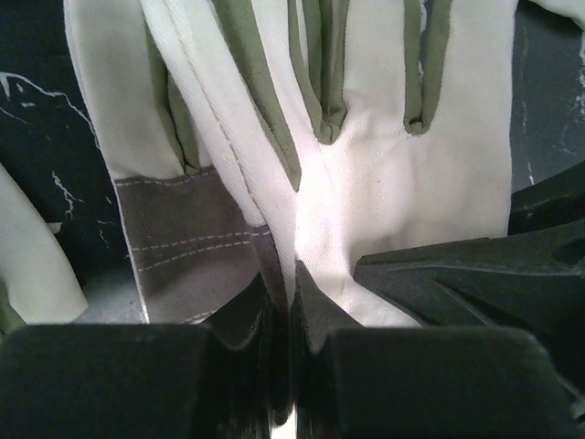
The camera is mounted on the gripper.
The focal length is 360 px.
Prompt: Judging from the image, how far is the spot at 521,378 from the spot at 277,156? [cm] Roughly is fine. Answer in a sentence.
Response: A string stretched from the spot at 521,378 to the spot at 277,156 would measure 9 centimeters.

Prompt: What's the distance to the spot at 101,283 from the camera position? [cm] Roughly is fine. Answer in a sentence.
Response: From the lens, the spot at 101,283 is about 16 centimeters away.

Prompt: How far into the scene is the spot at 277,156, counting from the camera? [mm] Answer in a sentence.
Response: The z-distance from the camera to the spot at 277,156 is 109 millimeters.

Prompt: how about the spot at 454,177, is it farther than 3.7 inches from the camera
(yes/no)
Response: yes

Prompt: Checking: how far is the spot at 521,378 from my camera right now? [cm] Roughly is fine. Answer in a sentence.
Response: The z-distance from the camera to the spot at 521,378 is 3 centimeters.

